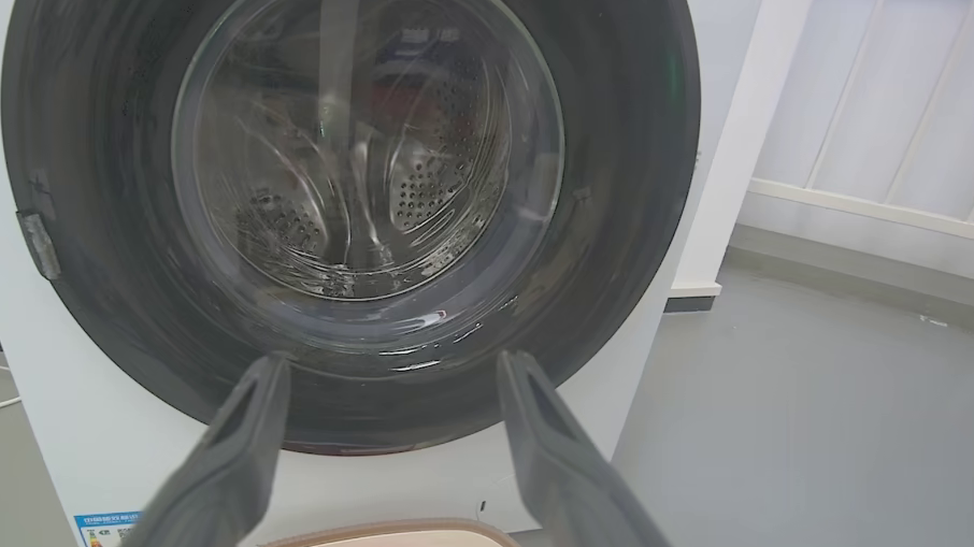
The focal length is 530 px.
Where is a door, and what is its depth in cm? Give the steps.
Pixel: (88, 188)
Edge pixels: (17, 208), (681, 208)
Span in pixels = 681 - 17 = 664 px
True span ≈ 48.3 cm
Distance = focal length · true span / span in pixels = 530 · 48.3 / 664 = 38.6 cm
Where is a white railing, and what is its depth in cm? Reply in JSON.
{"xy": [929, 219], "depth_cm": 145.4}
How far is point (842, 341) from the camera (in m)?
1.23
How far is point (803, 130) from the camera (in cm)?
158.5
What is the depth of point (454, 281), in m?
0.52
